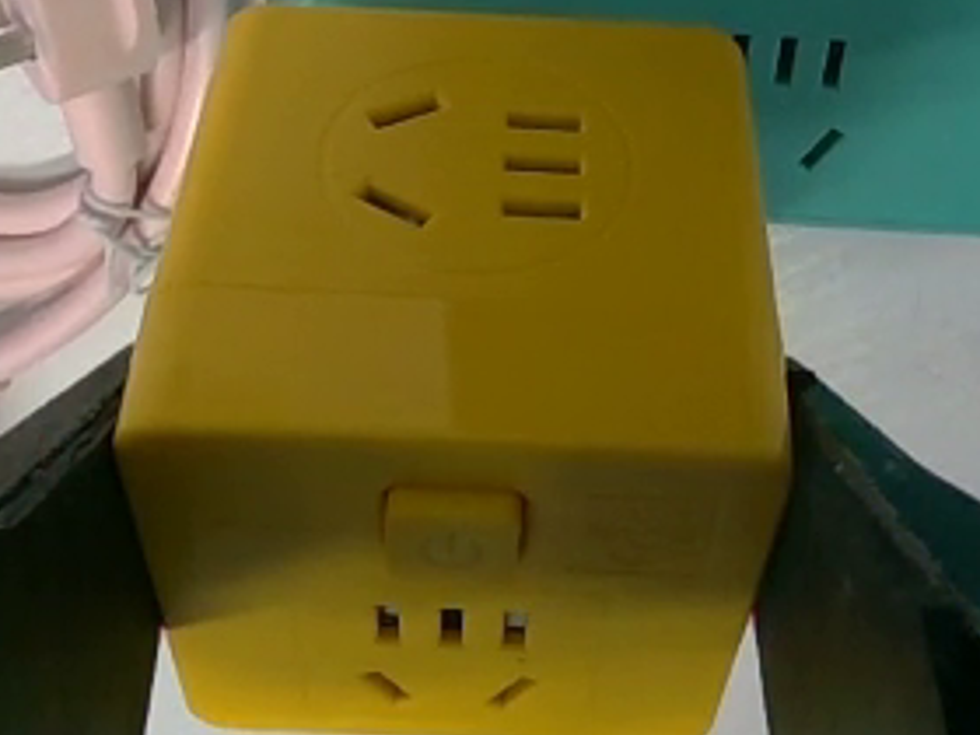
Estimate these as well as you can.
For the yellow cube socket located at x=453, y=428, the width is 57mm.
